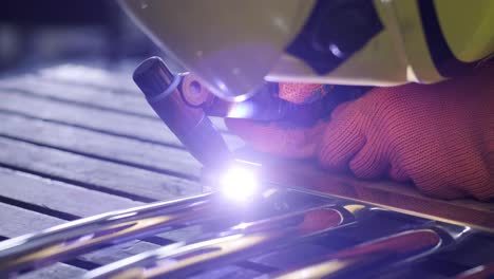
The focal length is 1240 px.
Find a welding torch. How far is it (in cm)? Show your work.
Pixel: (201, 104)
Edge pixels: (148, 101), (363, 93)
Size in pixels = sqrt((363 - 148)**2 + (101 - 93)**2) = 215 px
True size ~ 16.0 cm
Distance = focal length * true size / size in pixels = 1240 * 16.0 / 215 = 92.3 cm
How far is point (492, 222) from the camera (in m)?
0.868
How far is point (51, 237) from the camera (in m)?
0.820
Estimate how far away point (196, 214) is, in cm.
88.2
